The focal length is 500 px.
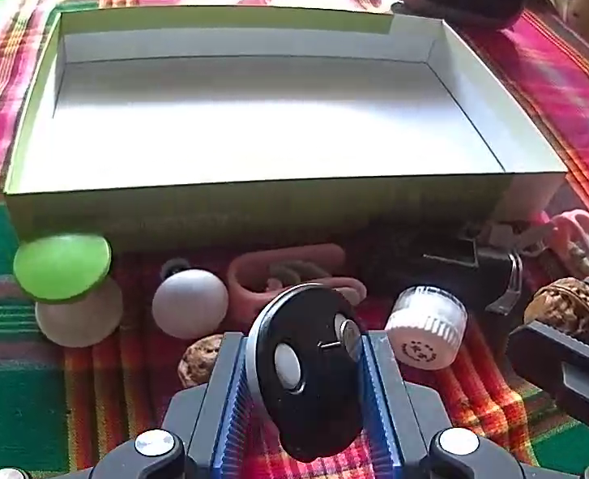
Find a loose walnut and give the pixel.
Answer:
(203, 358)

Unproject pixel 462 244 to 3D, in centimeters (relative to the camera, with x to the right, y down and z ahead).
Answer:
(6.6, 0.2, 19.1)

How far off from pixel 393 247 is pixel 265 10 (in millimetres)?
168

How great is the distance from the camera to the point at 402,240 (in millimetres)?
191

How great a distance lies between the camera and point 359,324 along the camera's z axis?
0.396 ft

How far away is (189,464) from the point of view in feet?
0.250

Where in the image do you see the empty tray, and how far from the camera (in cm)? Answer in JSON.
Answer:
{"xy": [142, 204], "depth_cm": 16.5}

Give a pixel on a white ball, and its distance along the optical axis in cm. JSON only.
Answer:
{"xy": [189, 303], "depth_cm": 15.8}

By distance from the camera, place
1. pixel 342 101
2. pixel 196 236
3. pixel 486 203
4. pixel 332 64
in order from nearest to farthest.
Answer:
pixel 196 236, pixel 486 203, pixel 342 101, pixel 332 64

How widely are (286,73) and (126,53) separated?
0.312ft

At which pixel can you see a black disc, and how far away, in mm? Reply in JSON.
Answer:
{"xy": [310, 372], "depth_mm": 108}

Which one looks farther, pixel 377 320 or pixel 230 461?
pixel 377 320

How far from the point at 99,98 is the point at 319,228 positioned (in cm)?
14.0

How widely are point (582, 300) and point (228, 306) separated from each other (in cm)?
11.5

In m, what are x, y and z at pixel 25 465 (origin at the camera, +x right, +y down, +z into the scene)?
(-0.086, 0.073, 0.131)

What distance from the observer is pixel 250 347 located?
4.24 inches

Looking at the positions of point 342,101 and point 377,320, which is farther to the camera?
point 342,101

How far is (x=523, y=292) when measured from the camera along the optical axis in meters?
0.209

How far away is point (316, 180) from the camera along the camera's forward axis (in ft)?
0.585

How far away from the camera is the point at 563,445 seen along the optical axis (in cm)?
16.2

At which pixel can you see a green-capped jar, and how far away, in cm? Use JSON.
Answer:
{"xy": [66, 285], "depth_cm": 14.2}

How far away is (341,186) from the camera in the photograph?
18.4 cm
